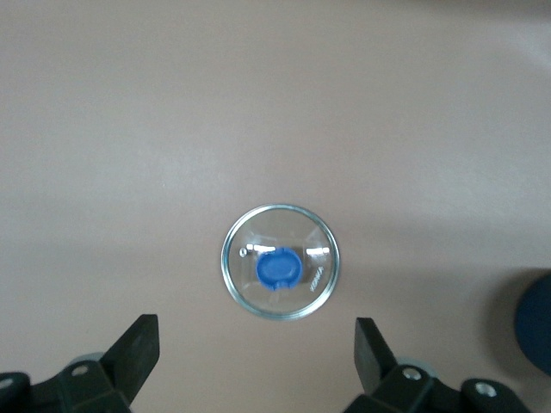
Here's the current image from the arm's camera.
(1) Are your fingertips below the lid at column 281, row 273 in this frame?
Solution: Yes.
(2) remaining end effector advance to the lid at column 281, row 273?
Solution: 27.6 cm.
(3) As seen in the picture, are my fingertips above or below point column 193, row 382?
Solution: Above.
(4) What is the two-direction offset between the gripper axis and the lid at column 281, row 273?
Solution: Right by 1.4 cm, down by 4.6 cm.
